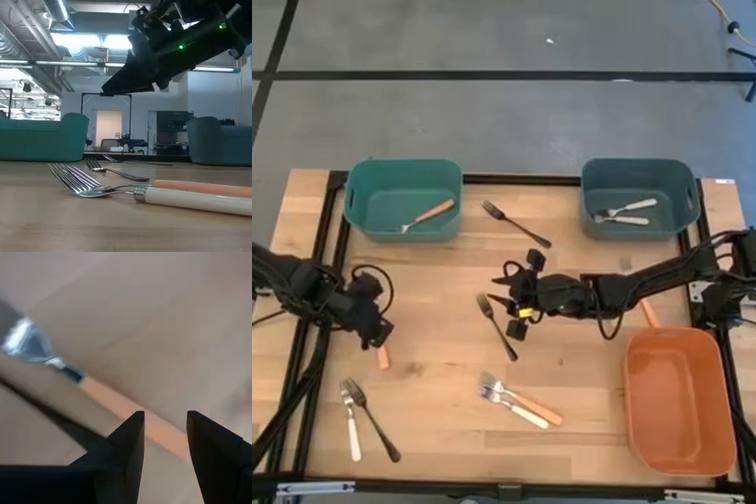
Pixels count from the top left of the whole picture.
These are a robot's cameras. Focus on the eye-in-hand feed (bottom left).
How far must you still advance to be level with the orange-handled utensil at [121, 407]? 0.055 m in the pointing direction.
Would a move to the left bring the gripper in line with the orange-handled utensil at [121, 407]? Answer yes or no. yes
